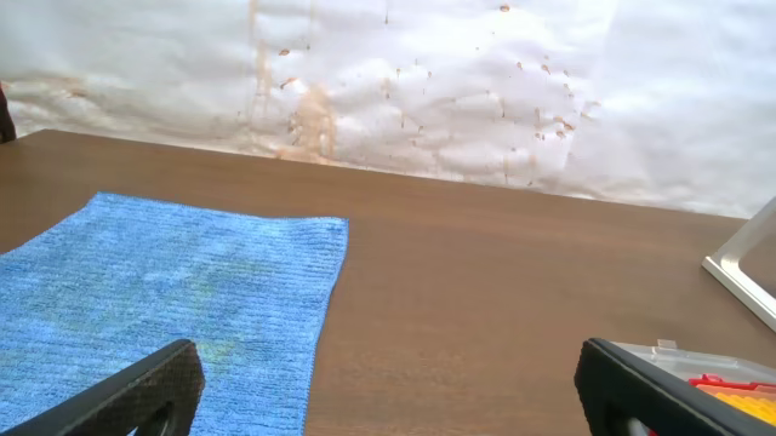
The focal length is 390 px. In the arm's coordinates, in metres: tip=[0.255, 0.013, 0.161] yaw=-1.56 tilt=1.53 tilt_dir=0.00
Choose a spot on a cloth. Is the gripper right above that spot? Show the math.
Cloth: pixel (149, 273)
Going straight down, the gripper lands: below the image
Error right in the image ≈ -0.207 m
Error up in the image ≈ 0.210 m
Image right, in the arm's axes = (cos(yaw), sin(yaw)) = (cos(-1.56), sin(-1.56)) = (0.011, -1.000)
Image up, in the arm's axes = (-sin(yaw), cos(yaw)) = (1.000, 0.011)
Move = error right × image right + error up × image up = -0.207 × (0.011, -1.000) + 0.210 × (1.000, 0.011) = (0.208, 0.209) m
Goal = tip + move = (0.255, 0.013) + (0.208, 0.209) = (0.463, 0.222) m
Length of the move = √(0.208² + 0.209²) = 0.295 m
Lined up (within 0.02 m)? 0.295 ≥ 0.02, so no
